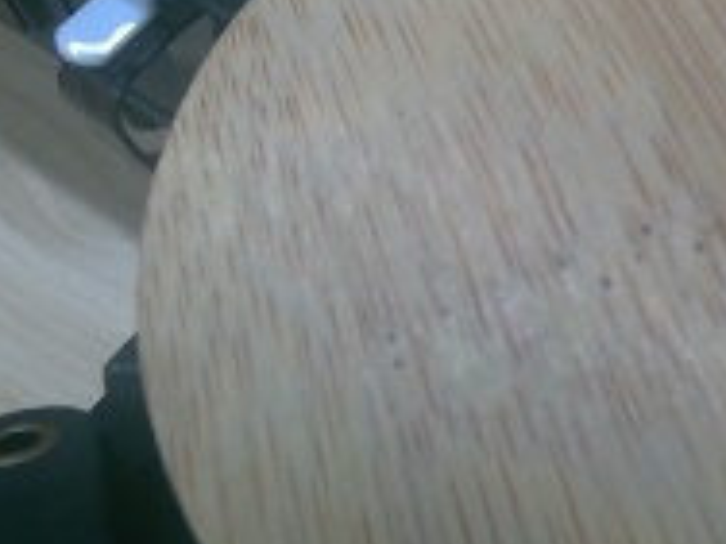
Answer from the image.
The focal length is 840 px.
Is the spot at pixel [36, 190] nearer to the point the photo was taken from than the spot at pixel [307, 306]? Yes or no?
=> no
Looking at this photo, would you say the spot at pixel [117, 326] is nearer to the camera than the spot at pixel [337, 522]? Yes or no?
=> no
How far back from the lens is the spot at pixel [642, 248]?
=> In this image, the depth of the spot at pixel [642, 248] is roughly 2.4 inches.
